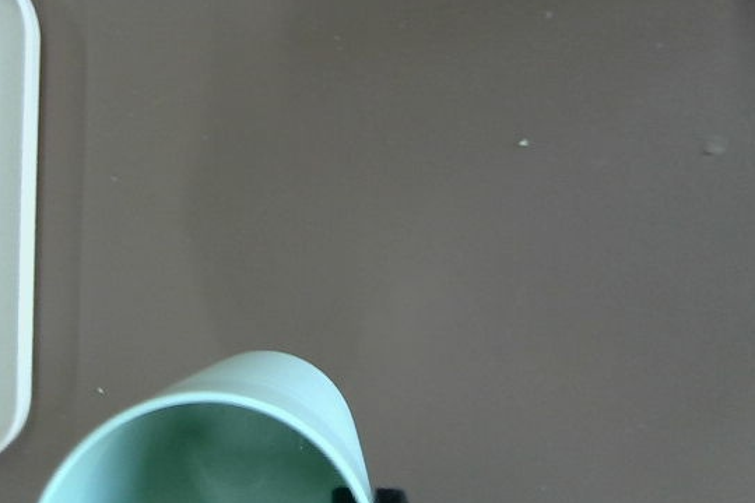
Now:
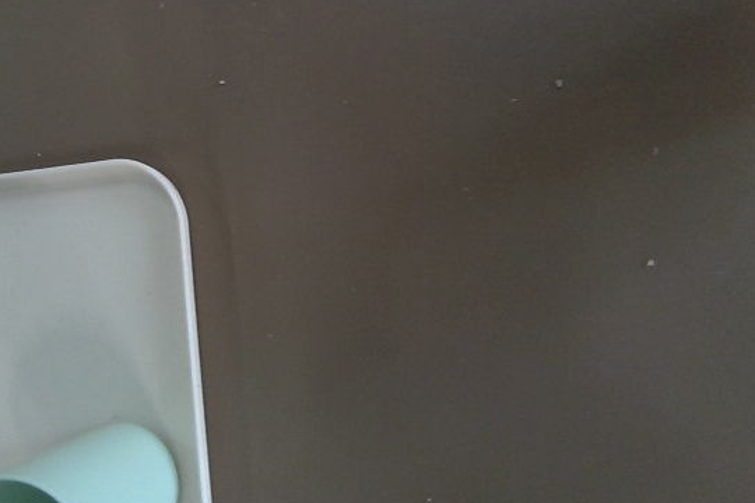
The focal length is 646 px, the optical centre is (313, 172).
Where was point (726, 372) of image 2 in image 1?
[581, 274]
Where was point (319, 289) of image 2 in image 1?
[166, 134]
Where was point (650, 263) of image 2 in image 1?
[523, 143]
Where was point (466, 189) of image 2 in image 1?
[336, 37]
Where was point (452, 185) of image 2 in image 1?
[321, 31]
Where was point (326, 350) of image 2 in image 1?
[164, 201]
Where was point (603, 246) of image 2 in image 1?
[472, 118]
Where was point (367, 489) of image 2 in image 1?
[185, 356]
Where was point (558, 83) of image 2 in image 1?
out of view
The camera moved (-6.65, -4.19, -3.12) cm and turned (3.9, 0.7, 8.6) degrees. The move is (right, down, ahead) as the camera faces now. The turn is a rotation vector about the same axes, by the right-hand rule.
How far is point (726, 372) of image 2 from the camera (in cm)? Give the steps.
In image 1: (581, 274)
Lens distortion: small
Corrected for the turn = (581, 274) rotated by (-3.9, -0.7, -8.6) degrees = (590, 278)
Parallax in x = 590 - 726 = -136 px
Pixels from centre = 590 - 313 = 277 px
Depth = (focal length * move right - pixels from centre * move ahead) / parallax = (646 * (-6.65) - 277 * (-3.12)) / (-136) = (-4295.9 - (-864.24)) / (-136) = -3431.66 / (-136) = 25.2 cm
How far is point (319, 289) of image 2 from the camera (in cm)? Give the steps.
In image 1: (166, 134)
Lens distortion: small
Corrected for the turn = (166, 134) rotated by (-3.9, -0.7, -8.6) degrees = (157, 201)
Parallax in x = 157 - 319 = -162 px
Pixels from centre = 157 - 313 = -156 px
Depth = (focal length * move right - pixels from centre * move ahead) / parallax = (646 * (-6.65) - (-156) * (-3.12)) / (-162) = (-4295.9 - 486.72) / (-162) = -4782.62 / (-162) = 29.5 cm
